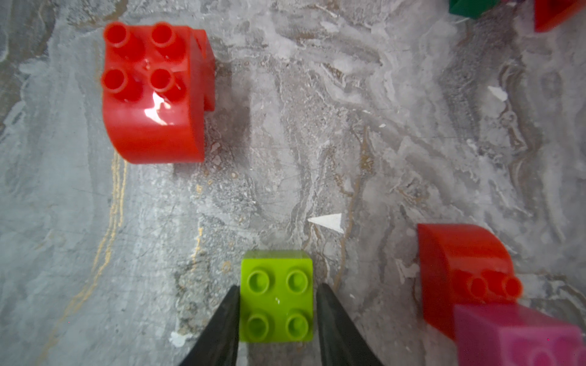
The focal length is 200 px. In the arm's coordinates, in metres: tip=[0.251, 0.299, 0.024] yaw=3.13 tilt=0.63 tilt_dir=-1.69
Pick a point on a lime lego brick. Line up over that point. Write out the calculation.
Lime lego brick: pixel (276, 296)
Spot straight below the gripper: (283, 297)
Offset right in the picture ≈ -0.003 m
Offset up in the picture ≈ 0.003 m
Picture right, in the arm's axes = (cos(yaw), sin(yaw)) = (cos(3.13), sin(3.13)) = (-1.000, 0.012)
Picture up, in the arm's axes = (-sin(yaw), cos(yaw)) = (-0.012, -1.000)
Move = offset right × picture right + offset up × picture up = -0.003 × (-1.000, 0.012) + 0.003 × (-0.012, -1.000) = (0.003, -0.003) m
Goal = tip + move = (0.251, 0.299) + (0.003, -0.003) = (0.254, 0.296) m
Length of the move = √(0.003² + (-0.003)²) = 0.004 m
Lined up to begin with (within 0.02 m)? 0.004 < 0.02, so yes
